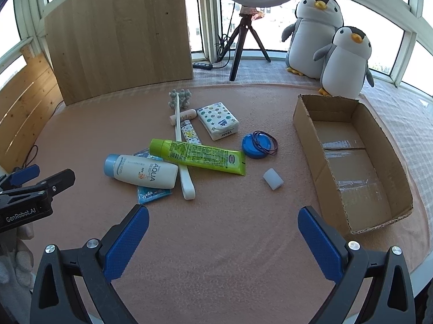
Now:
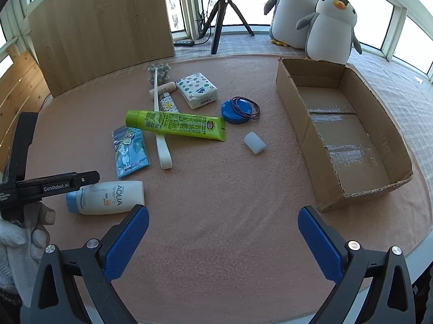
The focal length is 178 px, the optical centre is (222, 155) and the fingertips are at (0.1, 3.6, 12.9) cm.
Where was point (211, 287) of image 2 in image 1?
[228, 308]
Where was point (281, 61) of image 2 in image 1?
[301, 98]
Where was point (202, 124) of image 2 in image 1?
[224, 158]
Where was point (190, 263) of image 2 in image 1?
[210, 287]
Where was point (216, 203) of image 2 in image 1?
[236, 235]
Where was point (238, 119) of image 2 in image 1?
[257, 155]
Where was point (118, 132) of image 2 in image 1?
[138, 156]
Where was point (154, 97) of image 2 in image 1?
[176, 125]
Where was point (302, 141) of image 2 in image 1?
[316, 178]
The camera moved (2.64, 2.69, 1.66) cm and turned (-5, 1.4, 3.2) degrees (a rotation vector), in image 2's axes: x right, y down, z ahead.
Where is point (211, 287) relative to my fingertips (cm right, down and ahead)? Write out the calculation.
In image 1: (228, 308)
Lens distortion: too large to triangulate
Depth ≈ 16.0 cm
Right of the camera ≈ -1.3 cm
Down from the camera ≈ 14.9 cm
Offset = (right, down, depth) - fingertips = (-1.3, 14.9, 16.0) - (0.1, 3.6, 12.9) = (-1.4, 11.3, 3.1) cm
If I closed now, would that point be between the fingertips? no
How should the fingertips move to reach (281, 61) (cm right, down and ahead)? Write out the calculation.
In image 1: (301, 98)
Lens distortion: too large to triangulate
Depth ≈ 26.2 cm
Right of the camera ≈ 10.1 cm
Down from the camera ≈ -16.0 cm
Offset = (right, down, depth) - fingertips = (10.1, -16.0, 26.2) - (0.1, 3.6, 12.9) = (10.0, -19.6, 13.3) cm
If I closed now, would that point be between the fingertips? no
